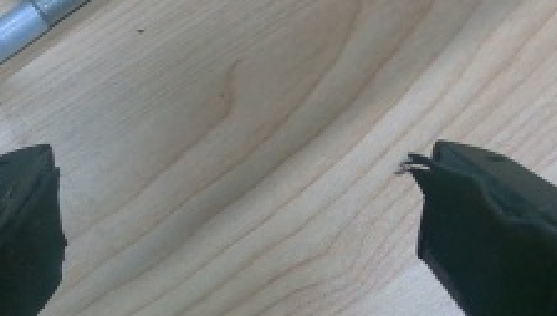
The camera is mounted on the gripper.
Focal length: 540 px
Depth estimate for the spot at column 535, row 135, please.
183 mm.
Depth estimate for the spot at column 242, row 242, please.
167 mm.
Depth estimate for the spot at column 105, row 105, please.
173 mm.
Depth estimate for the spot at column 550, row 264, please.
78 mm.
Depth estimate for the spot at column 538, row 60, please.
189 mm.
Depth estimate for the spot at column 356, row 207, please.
173 mm.
